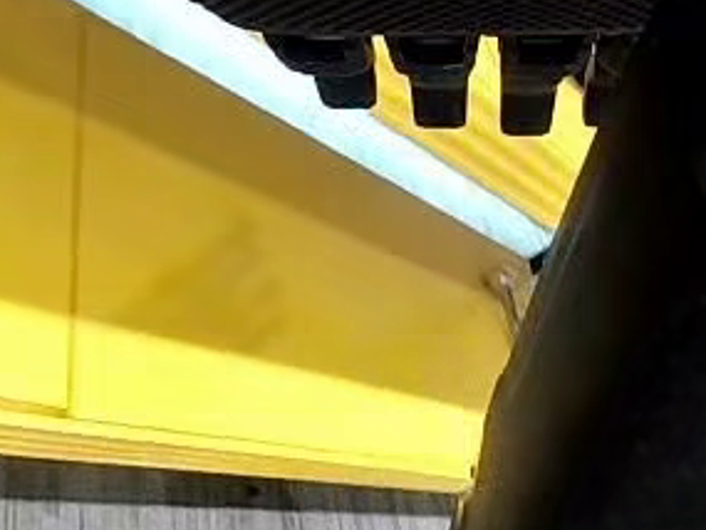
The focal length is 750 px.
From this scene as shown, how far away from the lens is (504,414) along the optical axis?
9.7cm

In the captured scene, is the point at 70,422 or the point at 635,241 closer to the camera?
the point at 635,241

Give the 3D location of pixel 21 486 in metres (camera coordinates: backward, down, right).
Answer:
(-0.741, 0.183, -0.274)

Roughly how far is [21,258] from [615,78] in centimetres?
59.3

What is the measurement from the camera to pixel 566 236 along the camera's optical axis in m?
0.086

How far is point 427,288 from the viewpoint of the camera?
1.021 meters

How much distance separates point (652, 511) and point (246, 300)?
69.9 cm

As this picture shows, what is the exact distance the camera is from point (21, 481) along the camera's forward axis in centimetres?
74.2

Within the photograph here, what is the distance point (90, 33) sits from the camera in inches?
30.78

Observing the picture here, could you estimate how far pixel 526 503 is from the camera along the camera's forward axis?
92 millimetres

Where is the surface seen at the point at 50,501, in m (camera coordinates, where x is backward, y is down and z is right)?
(-0.753, 0.200, -0.254)

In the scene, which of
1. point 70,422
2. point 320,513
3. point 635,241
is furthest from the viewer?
point 320,513

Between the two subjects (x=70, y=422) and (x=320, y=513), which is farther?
(x=320, y=513)

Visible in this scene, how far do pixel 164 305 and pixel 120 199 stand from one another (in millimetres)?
105

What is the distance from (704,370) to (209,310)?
2.214ft

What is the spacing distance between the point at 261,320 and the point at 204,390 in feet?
0.336

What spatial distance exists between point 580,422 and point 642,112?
0.035 meters

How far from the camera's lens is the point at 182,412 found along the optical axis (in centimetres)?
66.0

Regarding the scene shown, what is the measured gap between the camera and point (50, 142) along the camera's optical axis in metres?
0.690

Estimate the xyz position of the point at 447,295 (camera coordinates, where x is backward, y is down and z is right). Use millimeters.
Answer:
(-1048, 43, 131)

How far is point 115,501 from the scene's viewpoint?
0.794 metres

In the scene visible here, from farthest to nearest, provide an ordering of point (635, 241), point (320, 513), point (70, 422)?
point (320, 513)
point (70, 422)
point (635, 241)
